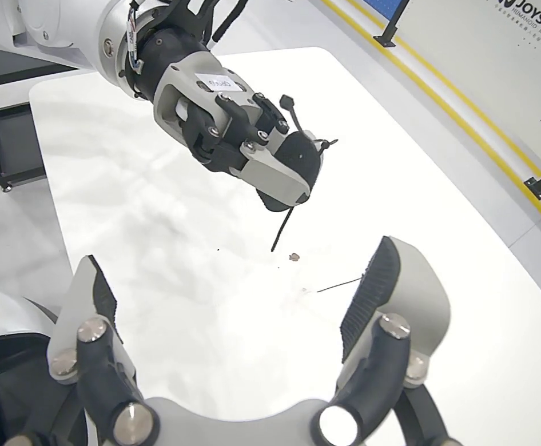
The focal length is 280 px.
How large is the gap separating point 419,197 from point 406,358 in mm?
447

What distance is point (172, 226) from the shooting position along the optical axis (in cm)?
32.9

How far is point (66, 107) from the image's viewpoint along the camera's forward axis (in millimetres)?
367

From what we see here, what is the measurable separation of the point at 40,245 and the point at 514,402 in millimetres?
1123

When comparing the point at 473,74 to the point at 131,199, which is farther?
the point at 473,74

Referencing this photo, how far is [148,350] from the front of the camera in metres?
0.26

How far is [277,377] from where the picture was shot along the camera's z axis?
28.0 cm

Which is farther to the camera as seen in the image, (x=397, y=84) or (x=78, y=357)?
(x=397, y=84)

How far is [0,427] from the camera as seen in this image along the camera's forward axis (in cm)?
42.5

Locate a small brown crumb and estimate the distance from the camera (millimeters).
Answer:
(294, 255), 357 millimeters

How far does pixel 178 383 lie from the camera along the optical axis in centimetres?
25.2

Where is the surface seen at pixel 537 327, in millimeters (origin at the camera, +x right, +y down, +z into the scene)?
(386, 152, 404)

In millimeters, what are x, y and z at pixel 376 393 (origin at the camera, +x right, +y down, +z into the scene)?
(25, 41, 67)

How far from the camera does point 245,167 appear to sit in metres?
0.18

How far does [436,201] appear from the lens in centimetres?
47.3

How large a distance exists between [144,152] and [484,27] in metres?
1.87

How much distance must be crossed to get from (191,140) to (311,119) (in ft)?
1.17

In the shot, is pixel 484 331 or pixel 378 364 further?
pixel 484 331
